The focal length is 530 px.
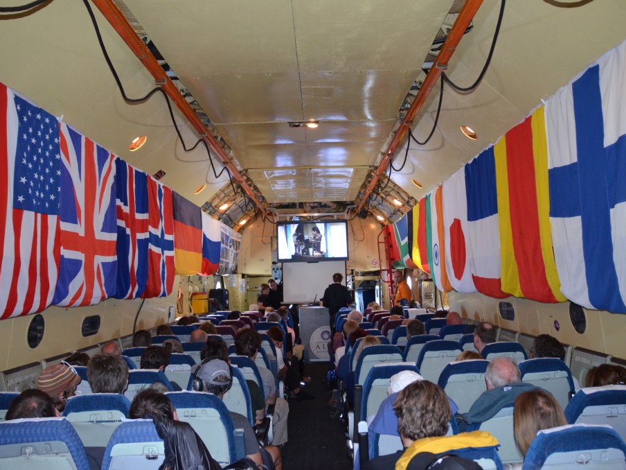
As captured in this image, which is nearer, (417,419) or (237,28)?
(417,419)

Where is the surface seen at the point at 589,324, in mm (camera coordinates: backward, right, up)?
(-6088, 3216, -1034)

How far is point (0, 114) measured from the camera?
4.79 m

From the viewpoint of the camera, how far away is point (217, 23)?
5769 mm

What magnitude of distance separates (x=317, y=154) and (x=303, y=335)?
4364 millimetres

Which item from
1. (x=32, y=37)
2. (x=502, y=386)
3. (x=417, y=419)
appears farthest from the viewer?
(x=32, y=37)

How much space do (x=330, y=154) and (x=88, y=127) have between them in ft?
21.4

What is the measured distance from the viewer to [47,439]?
254 cm

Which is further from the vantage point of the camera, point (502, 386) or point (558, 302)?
point (558, 302)

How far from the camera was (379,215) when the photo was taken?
66.3 feet

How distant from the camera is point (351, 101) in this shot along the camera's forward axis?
28.3 feet

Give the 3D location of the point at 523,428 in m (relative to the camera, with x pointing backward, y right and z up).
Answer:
(-2.97, 1.19, -1.09)

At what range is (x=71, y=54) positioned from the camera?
212 inches

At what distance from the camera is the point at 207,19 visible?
5664 millimetres

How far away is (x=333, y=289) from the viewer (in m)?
14.4

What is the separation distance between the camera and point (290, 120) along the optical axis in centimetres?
954

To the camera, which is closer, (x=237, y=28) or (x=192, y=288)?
(x=237, y=28)

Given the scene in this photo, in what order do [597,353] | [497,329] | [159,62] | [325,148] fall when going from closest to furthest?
[597,353] → [159,62] → [497,329] → [325,148]

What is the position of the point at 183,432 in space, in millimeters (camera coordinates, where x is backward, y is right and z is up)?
(-2481, -611, -931)

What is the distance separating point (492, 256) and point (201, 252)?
24.1ft

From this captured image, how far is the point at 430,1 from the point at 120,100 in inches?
159

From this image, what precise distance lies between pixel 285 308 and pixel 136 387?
8852mm

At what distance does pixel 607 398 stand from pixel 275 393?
3.93 meters
